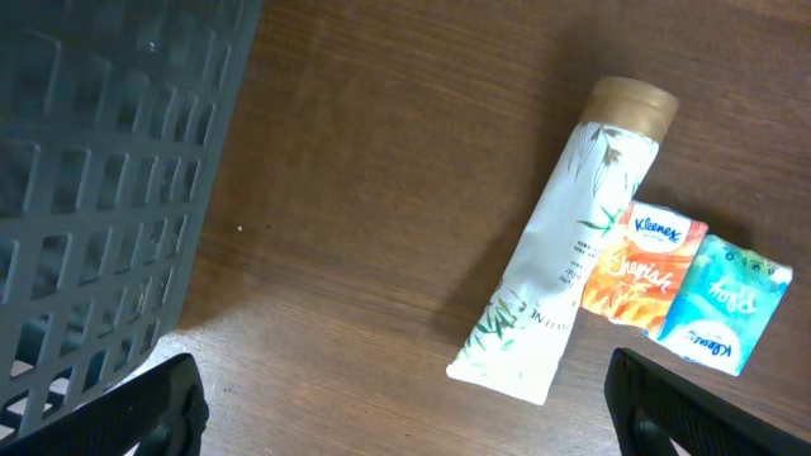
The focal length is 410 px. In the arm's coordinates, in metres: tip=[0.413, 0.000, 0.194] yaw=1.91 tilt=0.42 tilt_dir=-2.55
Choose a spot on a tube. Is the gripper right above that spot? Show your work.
Tube: at (511, 352)
Where the gripper would land: (435, 261)
Error right in the image ≈ 0.050 m
Error up in the image ≈ -0.053 m
Image right, in the arm's axes = (cos(yaw), sin(yaw)) = (cos(1.91), sin(1.91)) = (-0.333, 0.943)
Image up, in the arm's axes = (-sin(yaw), cos(yaw)) = (-0.943, -0.333)
Move = error right * image right + error up * image up = 0.050 * (-0.333, 0.943) + (-0.053) * (-0.943, -0.333) = (0.033, 0.065) m
Target = tip + move = (0.413, 0.000) + (0.033, 0.065) = (0.446, 0.065) m
Length of the move = sqrt(0.033^2 + 0.065^2) = 0.073 m
Lined up (within 0.02 m)? 0.073 >= 0.02, so no
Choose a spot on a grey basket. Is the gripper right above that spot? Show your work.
Grey basket: at (122, 69)
Where the gripper would land: (435, 261)
Error right in the image ≈ -0.128 m
Error up in the image ≈ 0.096 m
Image right, in the arm's axes = (cos(yaw), sin(yaw)) = (cos(1.91), sin(1.91)) = (-0.333, 0.943)
Image up, in the arm's axes = (-sin(yaw), cos(yaw)) = (-0.943, -0.333)
Move = error right * image right + error up * image up = -0.128 * (-0.333, 0.943) + 0.096 * (-0.943, -0.333) = (-0.048, -0.153) m
Target = tip + move = (0.413, 0.000) + (-0.048, -0.153) = (0.365, -0.153) m
Length of the move = sqrt((-0.048)^2 + (-0.153)^2) = 0.160 m
Lined up (within 0.02 m)? 0.160 >= 0.02, so no
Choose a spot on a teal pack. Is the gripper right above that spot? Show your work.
Teal pack: at (736, 283)
Where the gripper would land: (435, 261)
Error right in the image ≈ 0.183 m
Error up in the image ≈ -0.004 m
Image right, in the arm's axes = (cos(yaw), sin(yaw)) = (cos(1.91), sin(1.91)) = (-0.333, 0.943)
Image up, in the arm's axes = (-sin(yaw), cos(yaw)) = (-0.943, -0.333)
Move = error right * image right + error up * image up = 0.183 * (-0.333, 0.943) + (-0.004) * (-0.943, -0.333) = (-0.057, 0.174) m
Target = tip + move = (0.413, 0.000) + (-0.057, 0.174) = (0.356, 0.174) m
Length of the move = sqrt((-0.057)^2 + 0.174^2) = 0.183 m
Lined up (within 0.02 m)? 0.183 >= 0.02, so no
